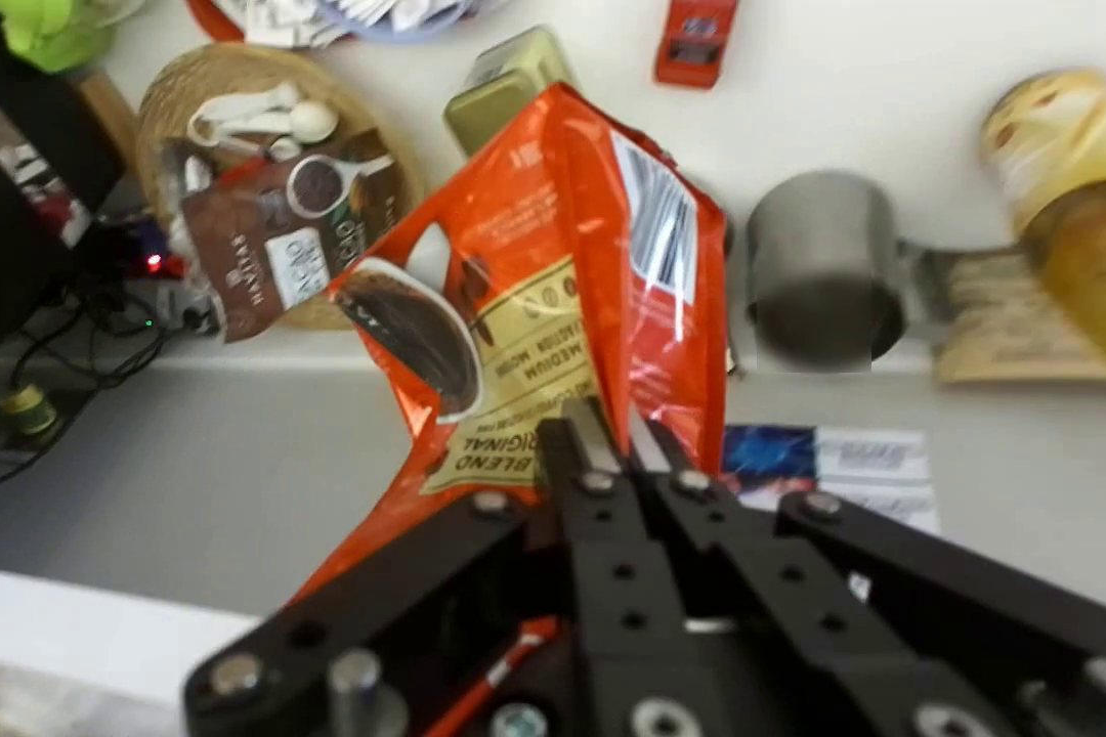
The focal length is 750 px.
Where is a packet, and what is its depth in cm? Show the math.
Position in the image: (286, 223)
Endpoints: (202, 269), (399, 201)
Size in pixels = √((399 - 202)² + (269 - 201)²) = 208 px
True size ≈ 17.3 cm
Depth = focal length × true size / size in pixels = 750 × 17.3 / 208 = 62.4 cm
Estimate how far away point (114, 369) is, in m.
0.849
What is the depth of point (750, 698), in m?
0.086
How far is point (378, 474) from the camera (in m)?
0.635
